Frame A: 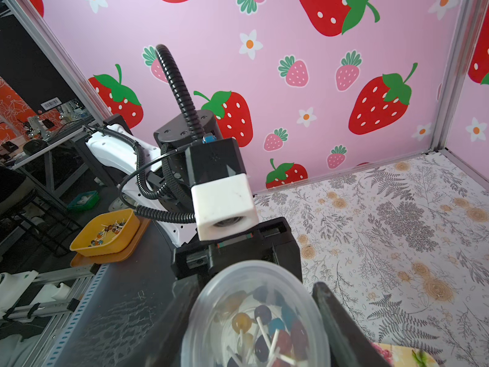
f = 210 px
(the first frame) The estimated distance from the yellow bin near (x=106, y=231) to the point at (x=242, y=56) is 84.9 cm.
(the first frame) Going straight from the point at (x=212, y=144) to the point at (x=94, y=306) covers 78.2 cm.
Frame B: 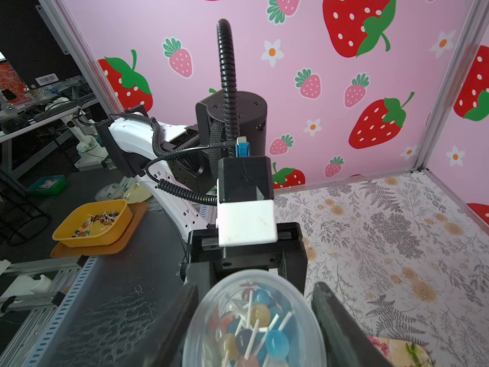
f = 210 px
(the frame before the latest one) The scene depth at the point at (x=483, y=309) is 35.7 cm.
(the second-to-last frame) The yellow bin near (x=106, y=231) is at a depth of 90.6 cm.
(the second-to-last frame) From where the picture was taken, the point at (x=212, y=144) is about 14.2 cm away.
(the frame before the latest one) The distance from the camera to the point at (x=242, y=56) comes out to 55.8 cm.
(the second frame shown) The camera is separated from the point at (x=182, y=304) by 8.1 cm.
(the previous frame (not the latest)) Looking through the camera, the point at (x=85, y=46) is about 57.0 cm away.
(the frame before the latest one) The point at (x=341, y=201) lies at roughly 62.8 cm from the camera.
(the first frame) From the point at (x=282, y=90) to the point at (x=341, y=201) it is 36.6 cm.
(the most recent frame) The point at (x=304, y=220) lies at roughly 68.1 cm from the camera.
